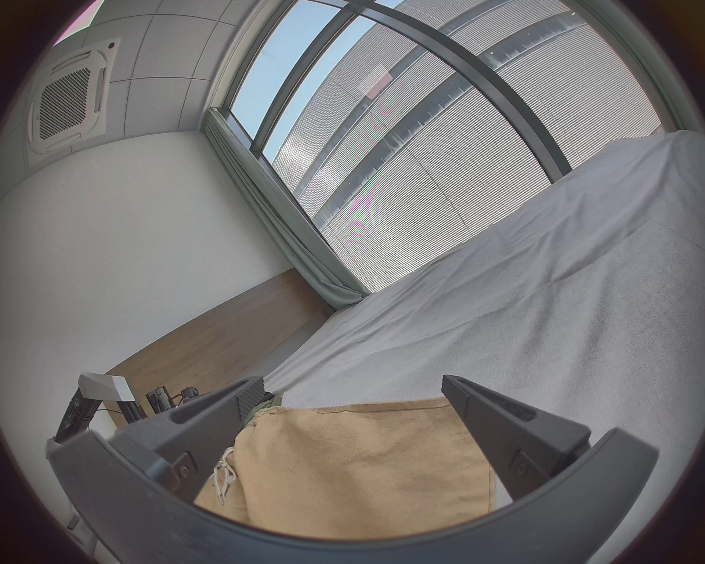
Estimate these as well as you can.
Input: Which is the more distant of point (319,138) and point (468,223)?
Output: Point (319,138).
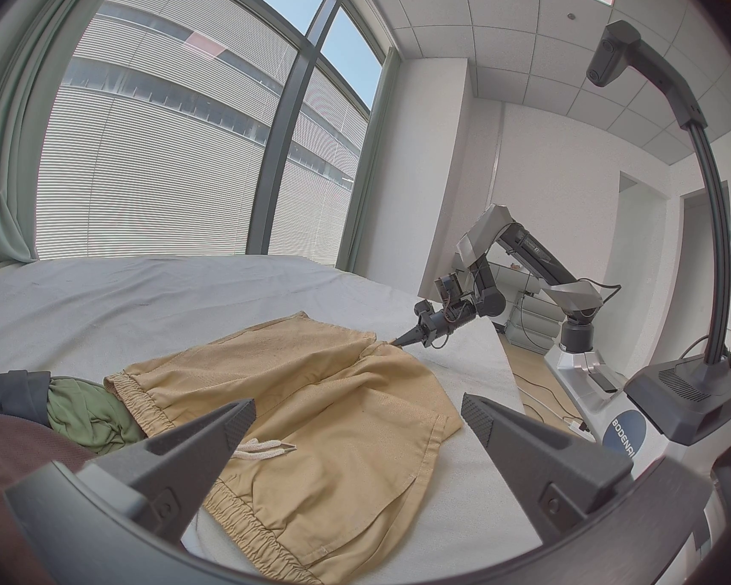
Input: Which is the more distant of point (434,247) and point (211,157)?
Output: Point (434,247).
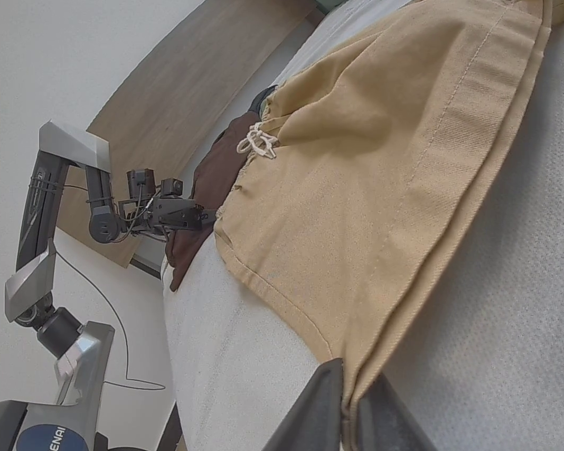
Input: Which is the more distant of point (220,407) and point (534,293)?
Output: Point (220,407).
